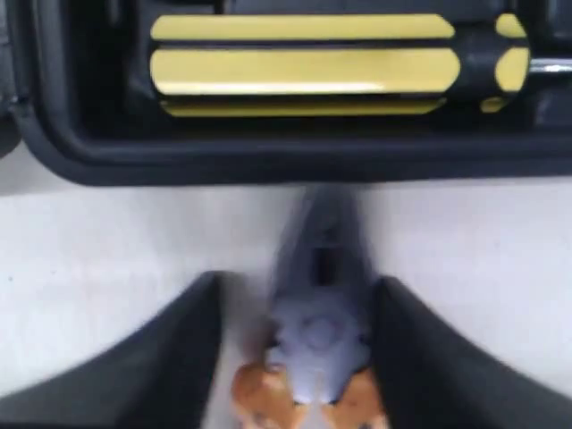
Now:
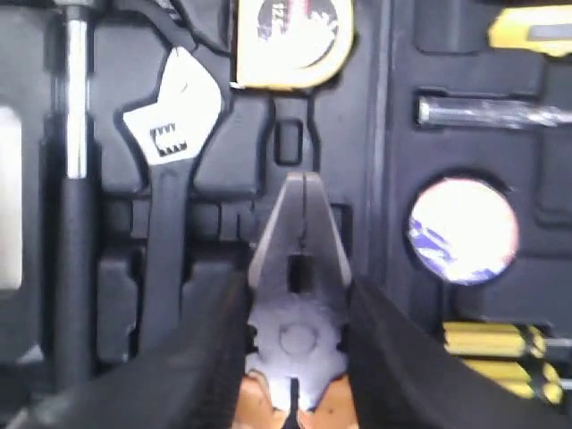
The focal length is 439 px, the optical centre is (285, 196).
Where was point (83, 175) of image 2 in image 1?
out of view
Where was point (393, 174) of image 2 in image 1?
out of view
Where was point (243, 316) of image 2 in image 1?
on the gripper
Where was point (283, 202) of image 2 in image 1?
moved
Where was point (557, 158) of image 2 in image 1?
out of view
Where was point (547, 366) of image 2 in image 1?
out of view
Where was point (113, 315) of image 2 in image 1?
out of view
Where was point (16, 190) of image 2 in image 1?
out of view
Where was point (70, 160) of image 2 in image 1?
out of view
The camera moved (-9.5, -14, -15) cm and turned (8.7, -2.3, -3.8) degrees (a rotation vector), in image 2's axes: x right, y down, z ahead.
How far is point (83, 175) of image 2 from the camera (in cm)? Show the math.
Same point in image 1: out of view, so can't triangulate
Depth ≈ 22.8 cm
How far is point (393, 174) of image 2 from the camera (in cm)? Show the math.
Same point in image 1: out of view, so can't triangulate
Depth ≈ 22.4 cm
